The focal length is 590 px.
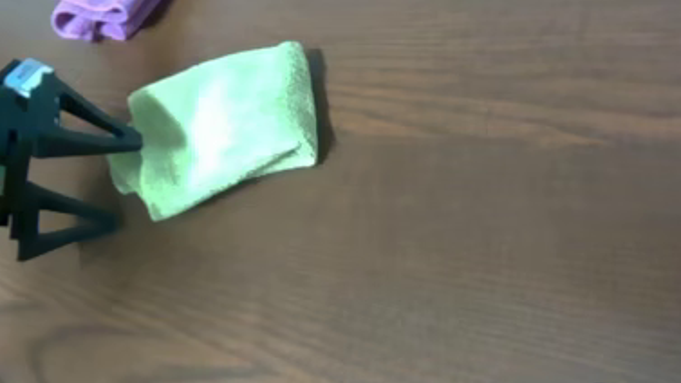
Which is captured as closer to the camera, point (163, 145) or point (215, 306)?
point (215, 306)

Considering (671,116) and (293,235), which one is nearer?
(671,116)

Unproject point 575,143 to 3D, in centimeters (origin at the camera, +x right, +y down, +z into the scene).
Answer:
(13.9, -2.8, 36.8)

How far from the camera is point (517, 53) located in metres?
0.421

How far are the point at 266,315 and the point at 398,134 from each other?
0.155m

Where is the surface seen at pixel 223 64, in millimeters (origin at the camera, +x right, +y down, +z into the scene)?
(-93, -99, 457)

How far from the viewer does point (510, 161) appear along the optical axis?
1.237 ft

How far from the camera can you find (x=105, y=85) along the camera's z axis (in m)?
0.588

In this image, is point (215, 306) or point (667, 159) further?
point (215, 306)

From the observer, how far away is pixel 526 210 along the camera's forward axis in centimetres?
35.6

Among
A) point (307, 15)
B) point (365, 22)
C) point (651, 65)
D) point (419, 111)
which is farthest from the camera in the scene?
point (307, 15)

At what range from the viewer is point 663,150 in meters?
0.347

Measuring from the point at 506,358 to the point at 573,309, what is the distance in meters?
0.043

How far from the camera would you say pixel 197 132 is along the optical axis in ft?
1.431

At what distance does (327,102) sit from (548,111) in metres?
0.160

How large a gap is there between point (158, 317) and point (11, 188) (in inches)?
5.18

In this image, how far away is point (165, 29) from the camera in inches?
23.64

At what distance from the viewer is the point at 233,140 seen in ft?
1.395

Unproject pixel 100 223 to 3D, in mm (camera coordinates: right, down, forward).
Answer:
(-194, 25, 454)

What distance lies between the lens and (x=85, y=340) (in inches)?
16.40

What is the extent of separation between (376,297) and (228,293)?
0.106 meters

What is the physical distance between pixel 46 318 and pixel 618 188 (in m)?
0.414

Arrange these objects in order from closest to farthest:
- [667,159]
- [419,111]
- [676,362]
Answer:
1. [676,362]
2. [667,159]
3. [419,111]
